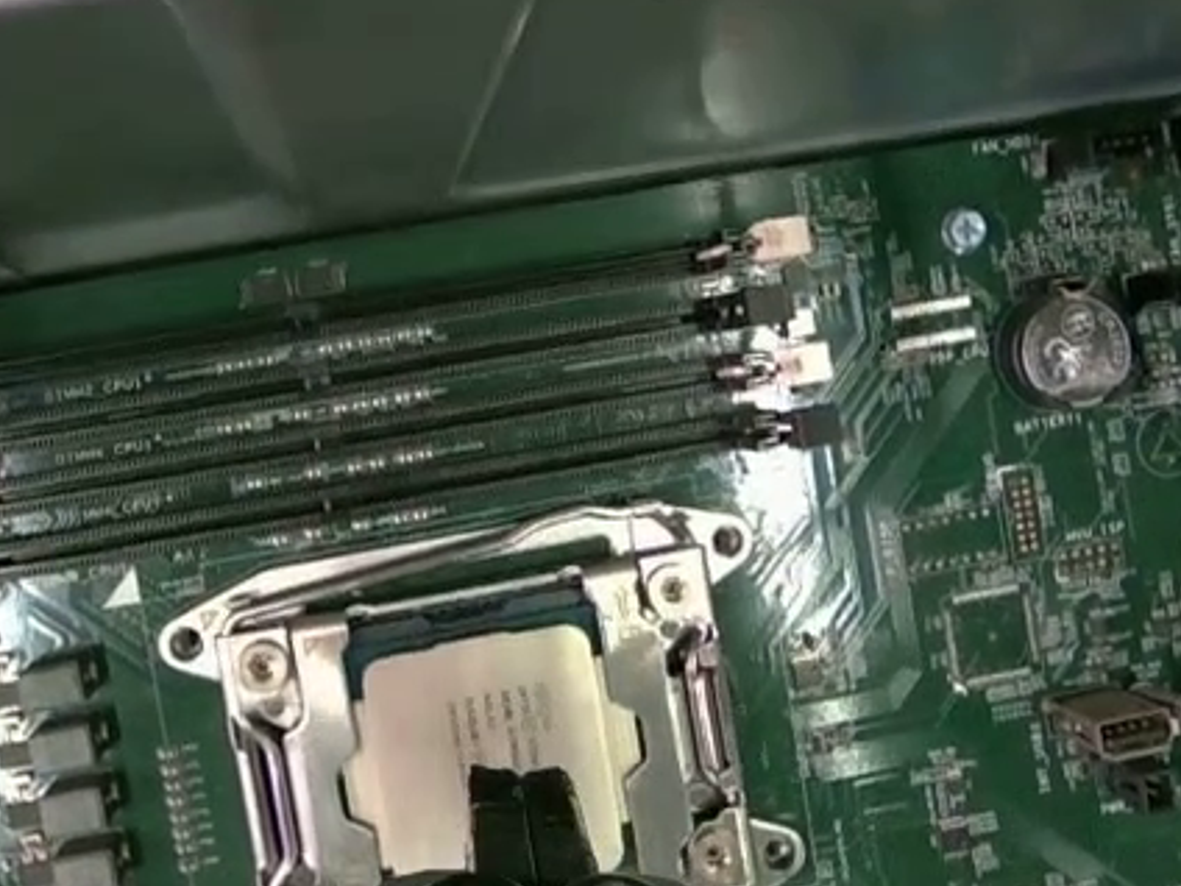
The coin battery: how wide in centimeters? Just the number.
2.4
what depth is the silver cpu cover at
(in centimeters) Just the number.
18.4
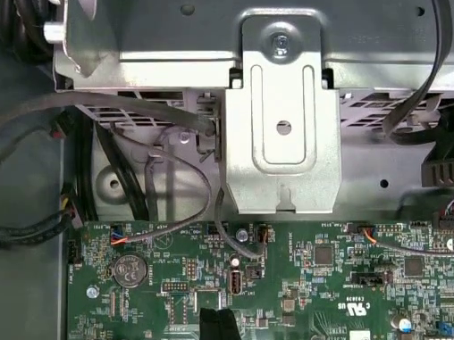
what depth is the green circuit board at
(in centimeters) Just the number.
22.4
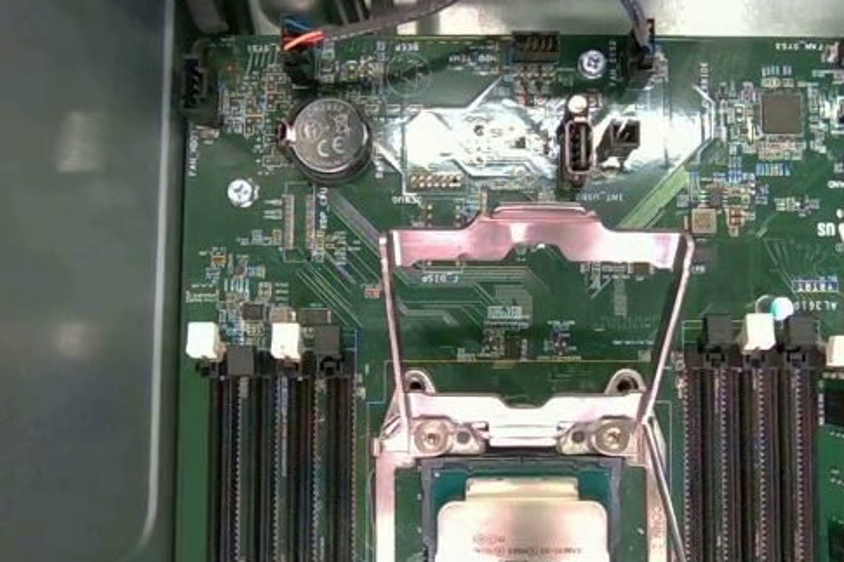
what depth is the coin battery at
(in centimeters) Just the number.
18.1
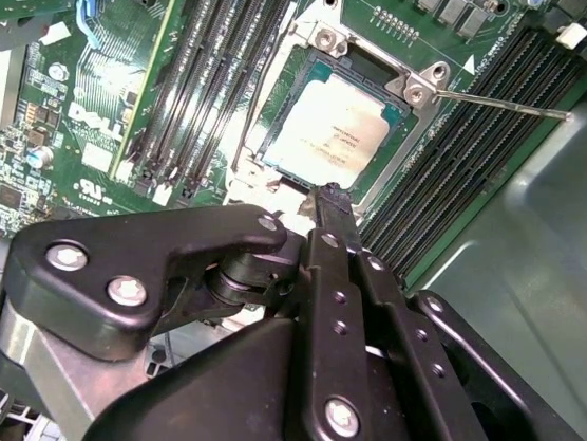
what depth is the cpu at
(in centimeters) Just the number.
19.0
